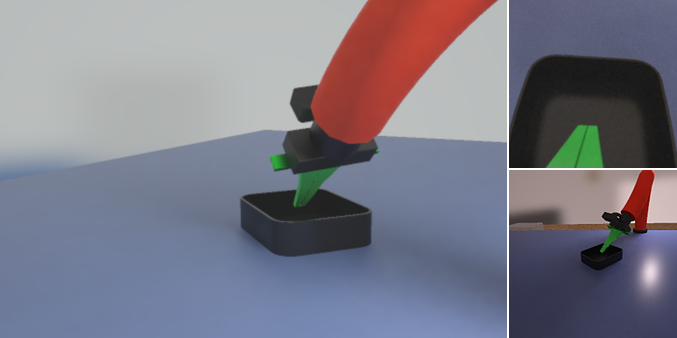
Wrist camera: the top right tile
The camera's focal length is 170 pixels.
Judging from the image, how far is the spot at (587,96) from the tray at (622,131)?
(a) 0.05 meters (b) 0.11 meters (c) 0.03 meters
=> a
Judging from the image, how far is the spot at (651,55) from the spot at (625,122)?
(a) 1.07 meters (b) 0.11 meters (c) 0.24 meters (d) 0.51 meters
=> b
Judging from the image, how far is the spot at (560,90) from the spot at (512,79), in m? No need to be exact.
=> 0.06 meters.
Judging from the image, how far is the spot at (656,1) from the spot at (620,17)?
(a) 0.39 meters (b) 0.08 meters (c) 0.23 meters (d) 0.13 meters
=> d
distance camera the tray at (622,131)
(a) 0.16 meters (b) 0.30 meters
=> a
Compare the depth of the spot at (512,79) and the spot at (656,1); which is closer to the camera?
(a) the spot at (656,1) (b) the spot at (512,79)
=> b
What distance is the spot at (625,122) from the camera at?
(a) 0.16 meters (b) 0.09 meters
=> a
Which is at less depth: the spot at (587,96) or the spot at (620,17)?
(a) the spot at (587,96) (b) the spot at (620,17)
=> a
